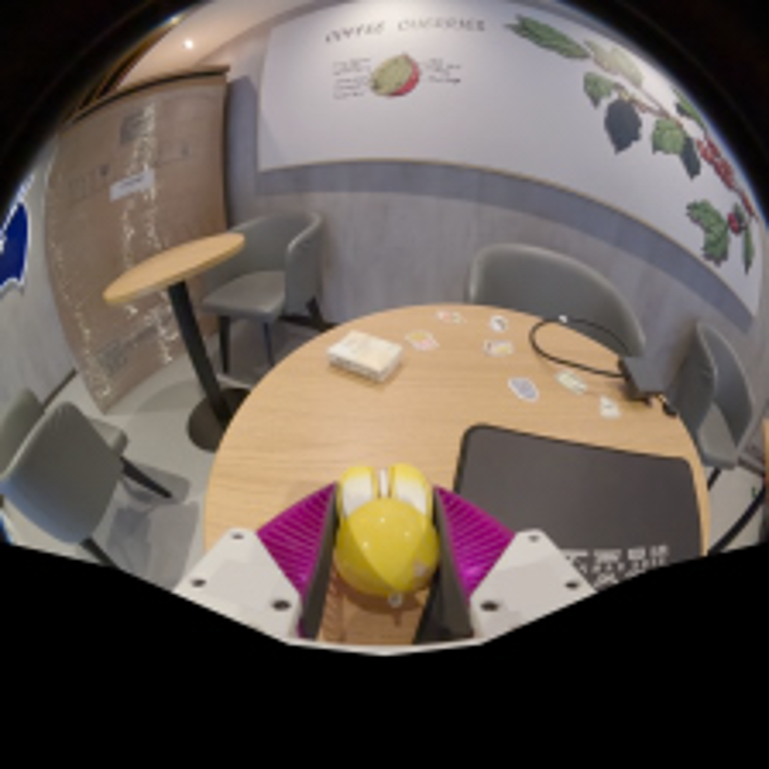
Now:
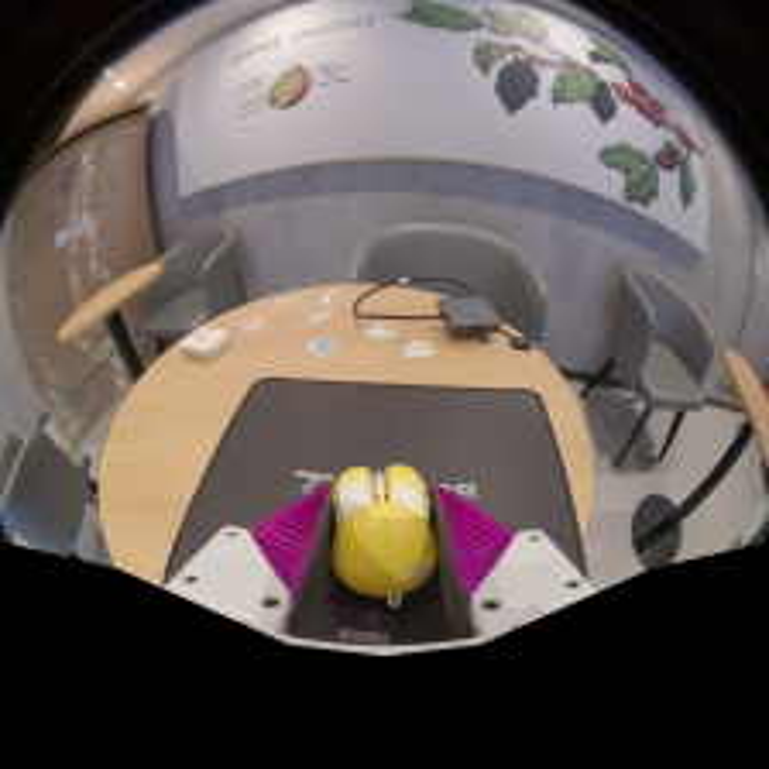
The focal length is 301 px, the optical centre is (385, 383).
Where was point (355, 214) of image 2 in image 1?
[456, 222]
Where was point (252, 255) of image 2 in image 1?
[336, 245]
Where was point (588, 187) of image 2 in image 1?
[675, 238]
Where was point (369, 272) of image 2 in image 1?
[486, 292]
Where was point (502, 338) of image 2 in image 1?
[657, 402]
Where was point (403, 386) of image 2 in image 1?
[614, 451]
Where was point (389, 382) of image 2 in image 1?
[601, 445]
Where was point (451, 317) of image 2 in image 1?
[636, 380]
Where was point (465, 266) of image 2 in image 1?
[566, 298]
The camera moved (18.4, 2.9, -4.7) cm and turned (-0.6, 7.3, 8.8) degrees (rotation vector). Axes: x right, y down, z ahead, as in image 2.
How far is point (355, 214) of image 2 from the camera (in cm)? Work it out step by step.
Same point in image 1: (456, 222)
Lens distortion: too large to triangulate
Depth by eye ≈ 120.2 cm
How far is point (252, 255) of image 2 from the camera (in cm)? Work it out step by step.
Same point in image 1: (336, 245)
Lens distortion: too large to triangulate
Depth by eye ≈ 142.9 cm
